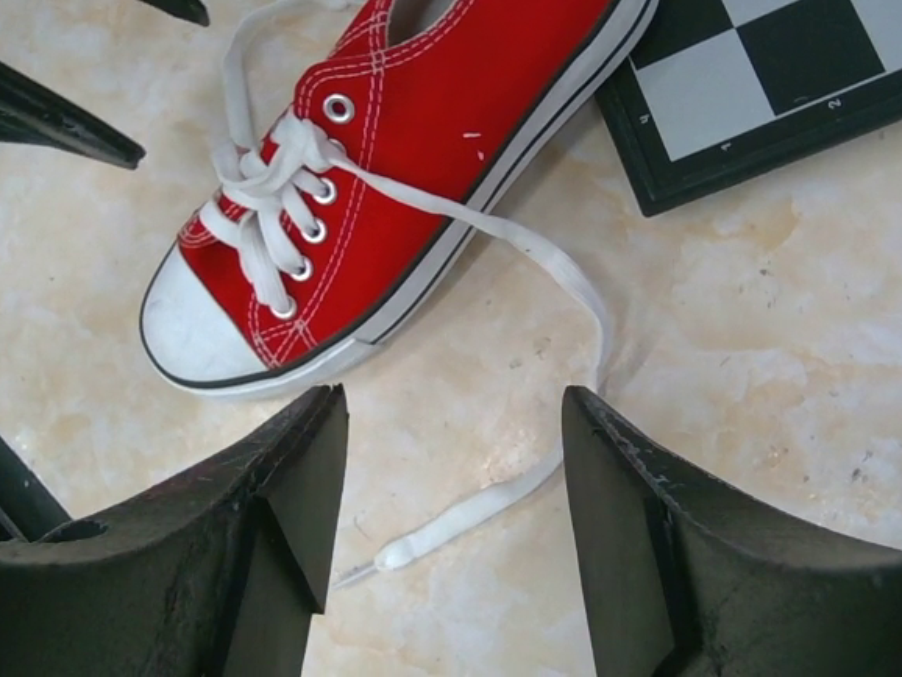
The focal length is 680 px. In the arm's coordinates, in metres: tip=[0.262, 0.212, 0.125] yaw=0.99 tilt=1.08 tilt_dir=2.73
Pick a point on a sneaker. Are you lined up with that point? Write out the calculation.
Sneaker: pixel (461, 102)
Spot straight below the gripper: (540, 414)
Offset right in the image: about -0.011 m
Offset up in the image: about 0.095 m
Image right, in the arm's axes = (cos(yaw), sin(yaw)) = (cos(0.99), sin(0.99)) = (0.549, 0.836)
Image up, in the arm's axes = (-sin(yaw), cos(yaw)) = (-0.836, 0.549)
Move = offset right * image right + offset up * image up = -0.011 * (0.549, 0.836) + 0.095 * (-0.836, 0.549) = (-0.085, 0.043) m
Goal = tip + move = (0.262, 0.212) + (-0.085, 0.043) = (0.177, 0.255) m
Distance to move = sqrt((-0.085)^2 + 0.043^2) = 0.095 m
Lined up (within 0.02 m)? 0.095 >= 0.02, so no
